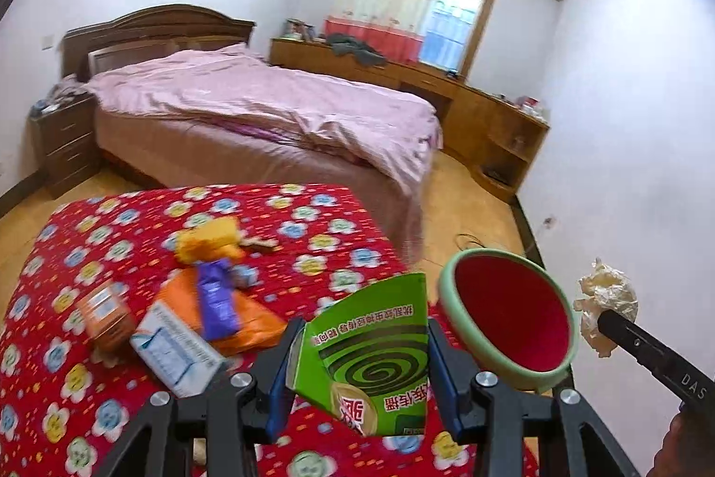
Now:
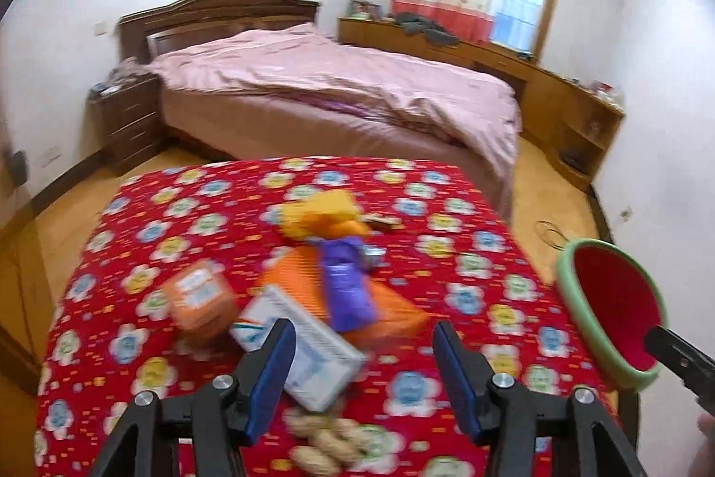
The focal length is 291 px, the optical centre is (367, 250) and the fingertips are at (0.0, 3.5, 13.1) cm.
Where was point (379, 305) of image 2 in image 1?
[246, 318]
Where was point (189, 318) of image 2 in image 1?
[95, 330]
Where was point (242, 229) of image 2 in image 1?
[145, 255]
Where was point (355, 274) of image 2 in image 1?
[225, 291]
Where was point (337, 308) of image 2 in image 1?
[207, 320]
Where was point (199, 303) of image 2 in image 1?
[103, 316]
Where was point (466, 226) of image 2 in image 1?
[344, 245]
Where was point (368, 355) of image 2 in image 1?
[237, 360]
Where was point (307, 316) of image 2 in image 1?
[182, 326]
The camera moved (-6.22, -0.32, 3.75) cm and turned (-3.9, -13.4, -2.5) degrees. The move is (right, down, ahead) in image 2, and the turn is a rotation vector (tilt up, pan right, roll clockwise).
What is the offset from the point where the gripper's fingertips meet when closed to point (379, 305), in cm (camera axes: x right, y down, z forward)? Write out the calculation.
Match in image 1: (246, 318)
Lens distortion: too large to triangulate
Estimated depth ≈ 23.9 cm
Right of the camera = (x - centre x) × depth / focal length = (379 - 367) × 23.9 / 291 = 1.0 cm
Down from the camera = (y - centre y) × depth / focal length = (305 - 250) × 23.9 / 291 = 4.5 cm
From the fingertips = (right, down, depth) - fingertips = (1.0, 4.5, 23.9) - (0.0, 3.5, 13.1) = (1.0, 1.0, 10.8) cm
Between the fingers? no
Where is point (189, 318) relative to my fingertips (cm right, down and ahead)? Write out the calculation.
Match in image 1: (95, 330)
Lens distortion: too large to triangulate
Estimated depth ≈ 16.2 cm
Right of the camera ≈ -11.7 cm
Down from the camera ≈ 4.5 cm
From the fingertips = (right, down, depth) - fingertips = (-11.7, 4.5, 16.2) - (0.0, 3.5, 13.1) = (-11.7, 1.0, 3.1) cm
Between the fingers? no
